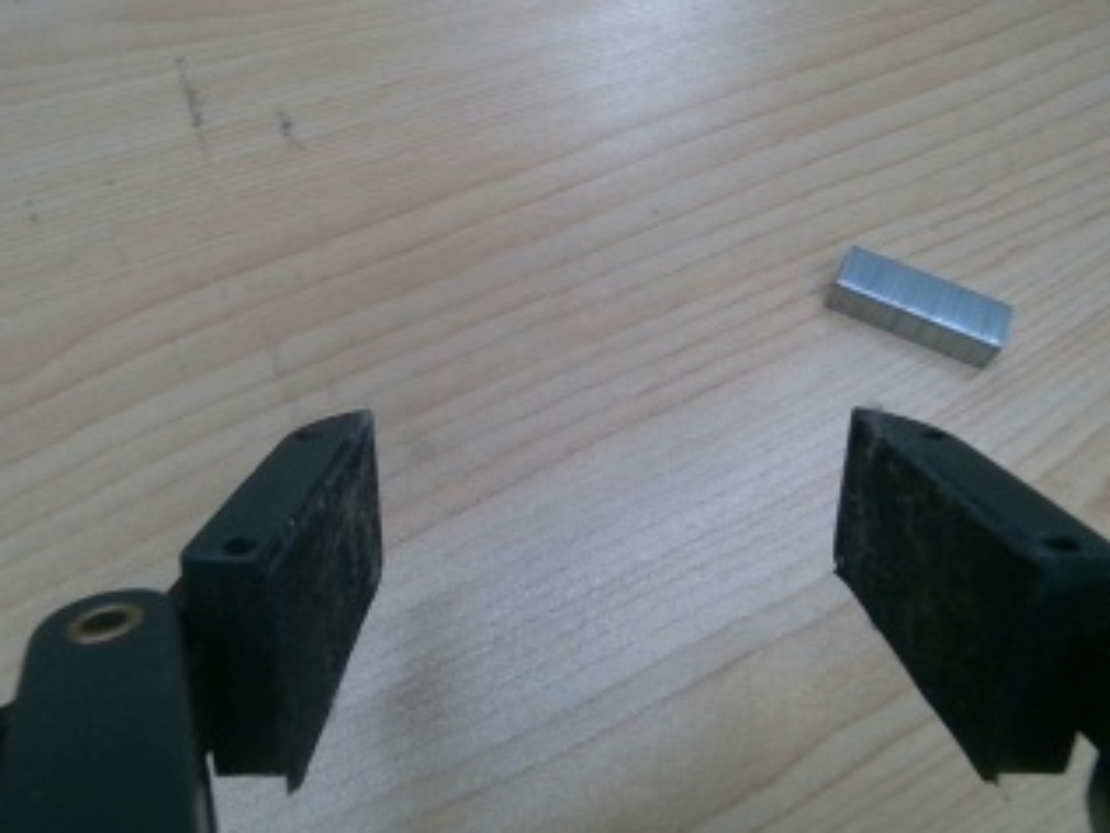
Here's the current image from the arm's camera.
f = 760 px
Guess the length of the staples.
3.6 cm
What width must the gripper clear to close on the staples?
1.4 cm
